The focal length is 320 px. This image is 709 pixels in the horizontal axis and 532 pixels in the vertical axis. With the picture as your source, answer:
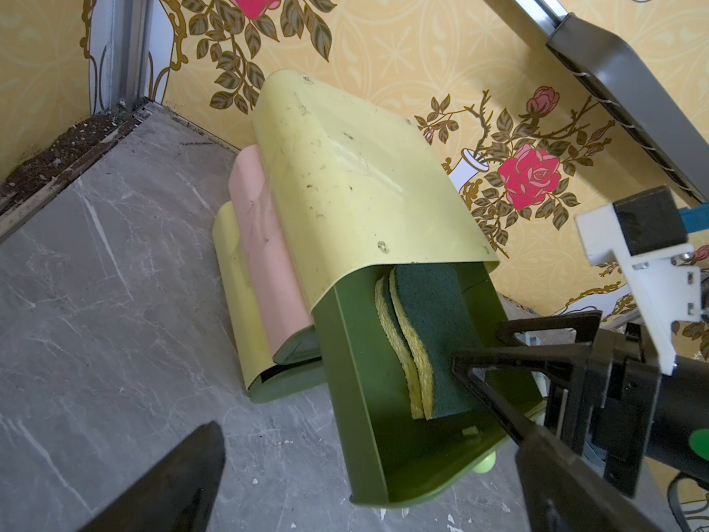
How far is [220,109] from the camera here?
0.531 m

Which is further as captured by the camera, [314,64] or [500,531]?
[314,64]

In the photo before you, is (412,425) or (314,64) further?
(314,64)

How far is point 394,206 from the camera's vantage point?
244 millimetres

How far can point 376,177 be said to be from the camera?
0.253 meters

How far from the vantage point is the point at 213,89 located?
0.511 m

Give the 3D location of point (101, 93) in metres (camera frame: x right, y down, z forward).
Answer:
(-0.367, -0.234, 0.473)

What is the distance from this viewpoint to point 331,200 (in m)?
0.218

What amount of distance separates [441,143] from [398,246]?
15.77 inches

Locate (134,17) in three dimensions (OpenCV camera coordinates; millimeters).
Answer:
(-295, -311, 434)

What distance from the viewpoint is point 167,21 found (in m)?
0.454

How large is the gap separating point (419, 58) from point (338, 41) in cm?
12.0

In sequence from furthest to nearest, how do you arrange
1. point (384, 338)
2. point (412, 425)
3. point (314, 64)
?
point (314, 64), point (384, 338), point (412, 425)

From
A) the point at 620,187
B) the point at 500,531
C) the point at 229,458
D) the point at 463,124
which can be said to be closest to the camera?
the point at 229,458

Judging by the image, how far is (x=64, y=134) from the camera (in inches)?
17.07

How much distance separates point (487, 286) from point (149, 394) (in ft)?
1.095

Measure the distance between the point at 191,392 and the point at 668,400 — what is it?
0.354 meters

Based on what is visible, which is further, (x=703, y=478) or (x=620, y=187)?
(x=620, y=187)

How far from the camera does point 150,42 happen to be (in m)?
0.473

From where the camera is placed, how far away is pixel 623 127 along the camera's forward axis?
0.514m

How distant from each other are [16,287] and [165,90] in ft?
1.187

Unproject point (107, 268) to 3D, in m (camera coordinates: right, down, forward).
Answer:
(-0.251, 0.003, 0.334)

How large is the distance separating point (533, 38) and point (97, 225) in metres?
0.599
